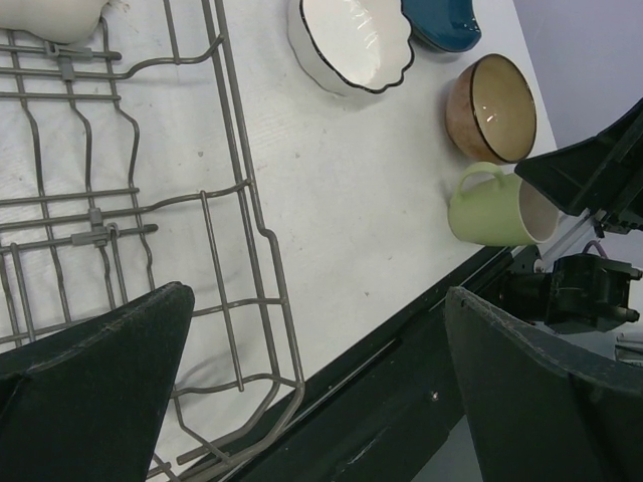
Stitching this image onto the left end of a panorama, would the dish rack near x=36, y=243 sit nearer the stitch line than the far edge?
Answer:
no
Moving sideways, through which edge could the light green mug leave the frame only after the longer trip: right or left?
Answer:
left
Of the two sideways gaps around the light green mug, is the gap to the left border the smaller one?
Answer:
no
